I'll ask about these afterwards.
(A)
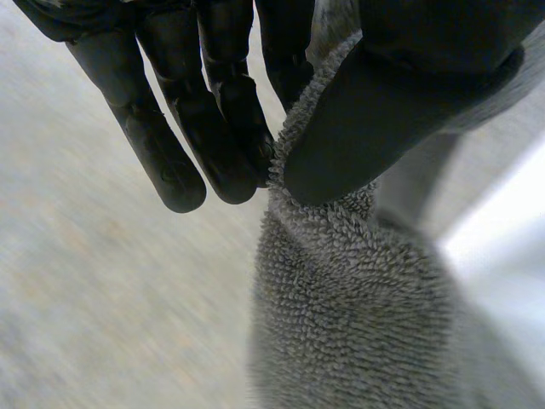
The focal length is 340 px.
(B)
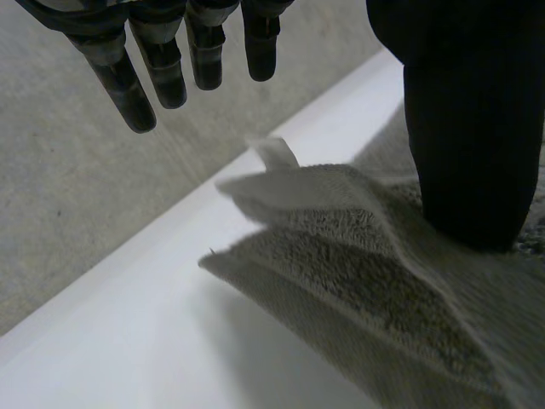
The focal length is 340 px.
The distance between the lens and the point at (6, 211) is 0.490 meters.
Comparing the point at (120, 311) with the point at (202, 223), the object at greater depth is the point at (202, 223).
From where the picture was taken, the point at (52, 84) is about 0.503 meters away.
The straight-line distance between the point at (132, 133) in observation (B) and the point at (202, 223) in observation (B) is 0.256 meters.
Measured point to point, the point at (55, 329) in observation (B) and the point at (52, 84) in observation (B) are 0.357 meters apart.
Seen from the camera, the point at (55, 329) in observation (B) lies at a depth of 0.393 meters.
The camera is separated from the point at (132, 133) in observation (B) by 0.562 meters.
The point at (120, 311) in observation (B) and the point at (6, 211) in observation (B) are 0.310 meters apart.
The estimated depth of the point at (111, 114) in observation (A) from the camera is 0.562 meters.
